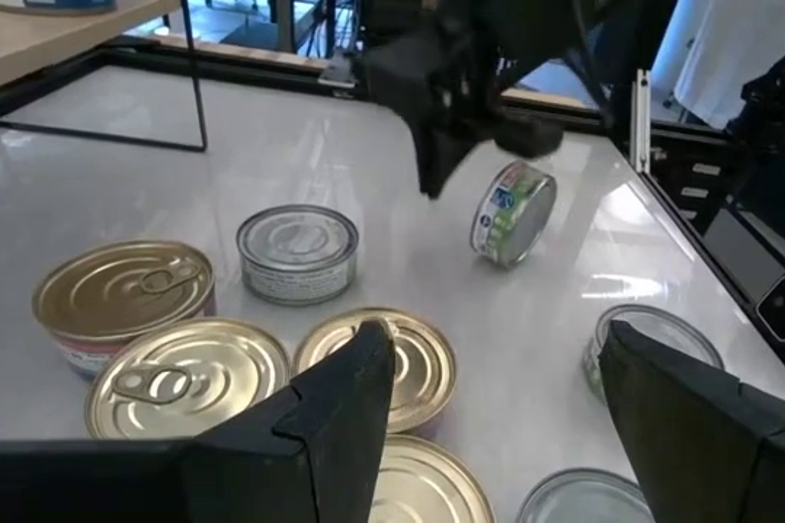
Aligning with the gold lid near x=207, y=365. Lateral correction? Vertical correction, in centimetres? left by 13.2, down by 7.0
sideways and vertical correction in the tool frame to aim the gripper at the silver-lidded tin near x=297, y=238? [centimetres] left by 12.5, down by 4.3
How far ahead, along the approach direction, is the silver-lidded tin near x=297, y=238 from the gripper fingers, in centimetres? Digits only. 23.5
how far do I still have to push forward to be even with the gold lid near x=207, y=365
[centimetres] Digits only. 10.5
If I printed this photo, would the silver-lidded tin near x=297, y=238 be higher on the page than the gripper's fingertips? yes
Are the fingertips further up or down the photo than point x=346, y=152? down
